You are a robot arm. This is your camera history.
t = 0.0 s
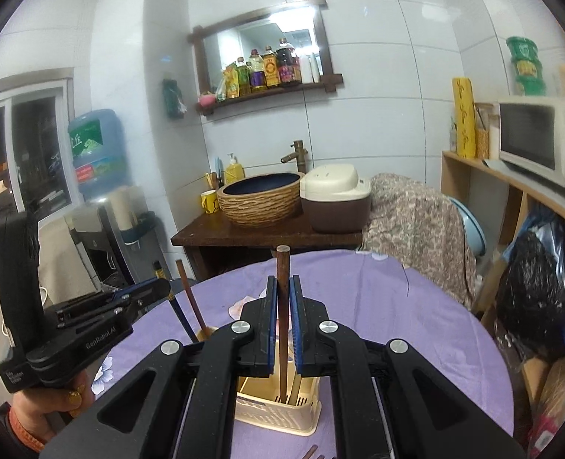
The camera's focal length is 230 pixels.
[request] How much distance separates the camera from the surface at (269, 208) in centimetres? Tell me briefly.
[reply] Looks like 81.6 cm.
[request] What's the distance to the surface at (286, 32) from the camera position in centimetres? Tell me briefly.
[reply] Depth: 83.1 cm.
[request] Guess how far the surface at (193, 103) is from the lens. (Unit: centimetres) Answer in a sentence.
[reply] I'd estimate 104.9 cm.
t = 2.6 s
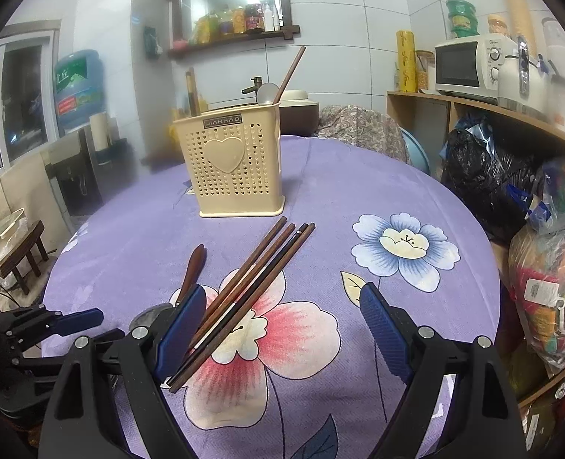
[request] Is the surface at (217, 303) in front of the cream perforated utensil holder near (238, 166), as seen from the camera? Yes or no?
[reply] yes
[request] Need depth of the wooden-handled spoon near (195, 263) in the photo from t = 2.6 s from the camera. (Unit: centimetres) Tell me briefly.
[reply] Roughly 23.9 cm.
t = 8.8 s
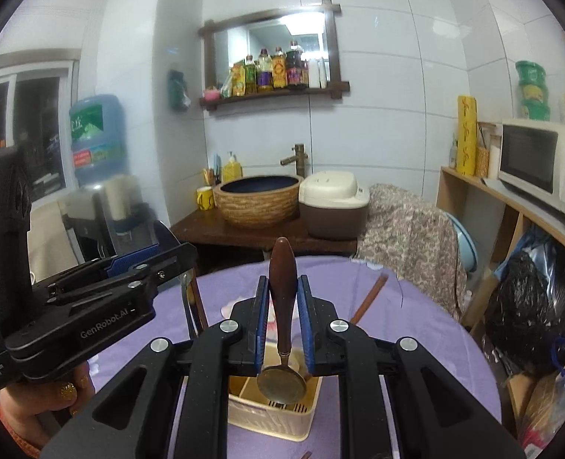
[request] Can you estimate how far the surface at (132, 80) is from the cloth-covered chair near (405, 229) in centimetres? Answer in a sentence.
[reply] It's about 125.7 cm.
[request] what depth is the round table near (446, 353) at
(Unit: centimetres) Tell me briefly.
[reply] About 28.3 cm from the camera.
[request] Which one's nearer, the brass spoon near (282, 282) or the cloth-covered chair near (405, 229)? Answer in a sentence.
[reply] It's the brass spoon.
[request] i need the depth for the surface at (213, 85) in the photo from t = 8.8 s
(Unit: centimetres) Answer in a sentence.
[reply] I'd estimate 101.8 cm.
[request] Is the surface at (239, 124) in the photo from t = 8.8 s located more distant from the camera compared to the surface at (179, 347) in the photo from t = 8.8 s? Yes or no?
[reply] yes
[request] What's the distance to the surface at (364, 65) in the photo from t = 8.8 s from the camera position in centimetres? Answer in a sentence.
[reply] It's 83.9 cm away.
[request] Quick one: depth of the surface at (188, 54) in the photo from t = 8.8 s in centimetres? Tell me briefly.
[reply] 85.8 cm.
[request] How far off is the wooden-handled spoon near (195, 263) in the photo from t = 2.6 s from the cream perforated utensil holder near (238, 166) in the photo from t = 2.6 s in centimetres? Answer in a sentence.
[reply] It's about 13.7 cm.
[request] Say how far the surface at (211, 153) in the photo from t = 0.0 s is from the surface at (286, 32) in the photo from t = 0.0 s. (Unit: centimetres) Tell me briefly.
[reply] Estimated: 79.8 cm.
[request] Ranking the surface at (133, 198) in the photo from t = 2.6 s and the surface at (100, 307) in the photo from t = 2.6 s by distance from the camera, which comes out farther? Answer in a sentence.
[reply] The surface at (133, 198) in the photo from t = 2.6 s sits farther back.
